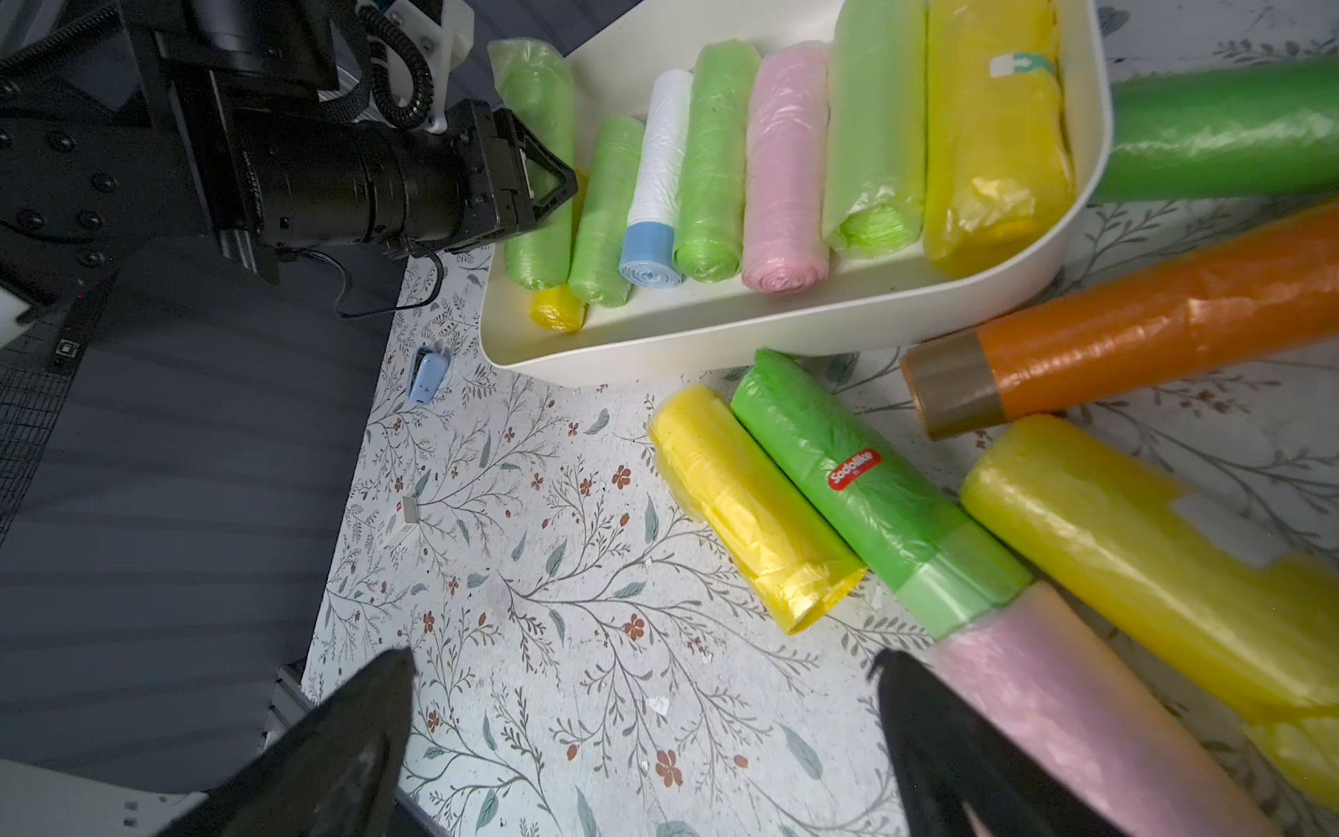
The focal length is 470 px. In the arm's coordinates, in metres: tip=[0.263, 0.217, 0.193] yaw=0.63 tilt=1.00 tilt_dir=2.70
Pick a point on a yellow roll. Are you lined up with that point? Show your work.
Yellow roll: at (797, 562)
Spot straight below the gripper: (869, 638)
Error right in the picture ≈ -0.016 m
Error up in the picture ≈ 0.030 m
Picture right, in the arm's axes = (cos(yaw), sin(yaw)) = (cos(0.63), sin(0.63)) = (0.808, 0.589)
Picture up, in the arm's axes = (-sin(yaw), cos(yaw)) = (-0.589, 0.808)
Move = error right · picture right + error up · picture up = -0.016 · (0.808, 0.589) + 0.030 · (-0.589, 0.808) = (-0.031, 0.015) m
New position = tip + move = (0.263, 0.217) + (-0.031, 0.015) = (0.232, 0.232) m
Distance to move = √((-0.031)² + 0.015²) = 0.034 m
Lined up (within 0.02 m)? 0.034 ≥ 0.02, so no
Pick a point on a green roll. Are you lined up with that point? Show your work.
Green roll: at (946, 568)
Spot straight below the gripper: (869, 638)
Error right in the picture ≈ 0.043 m
Error up in the picture ≈ 0.027 m
Picture right, in the arm's axes = (cos(yaw), sin(yaw)) = (cos(0.63), sin(0.63)) = (0.808, 0.589)
Picture up, in the arm's axes = (-sin(yaw), cos(yaw)) = (-0.589, 0.808)
Move = error right · picture right + error up · picture up = 0.043 · (0.808, 0.589) + 0.027 · (-0.589, 0.808) = (0.019, 0.047) m
New position = tip + move = (0.263, 0.217) + (0.019, 0.047) = (0.282, 0.264) m
Distance to move = √(0.019² + 0.047²) = 0.051 m
Lined up (within 0.02 m)? 0.051 ≥ 0.02, so no
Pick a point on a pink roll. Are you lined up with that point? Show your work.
Pink roll: at (788, 106)
Spot straight below the gripper: (869, 638)
Error right in the picture ≈ 0.010 m, after correcting for the viewing angle (in raw pixels, the point is left of the landing spot)
Error up in the picture ≈ 0.270 m
Picture right, in the arm's axes = (cos(yaw), sin(yaw)) = (cos(0.63), sin(0.63)) = (0.808, 0.589)
Picture up, in the arm's axes = (-sin(yaw), cos(yaw)) = (-0.589, 0.808)
Move = error right · picture right + error up · picture up = 0.010 · (0.808, 0.589) + 0.270 · (-0.589, 0.808) = (-0.151, 0.224) m
New position = tip + move = (0.263, 0.217) + (-0.151, 0.224) = (0.112, 0.441) m
Distance to move = √((-0.151)² + 0.224²) = 0.270 m
Lined up (within 0.02 m)? 0.270 ≥ 0.02, so no
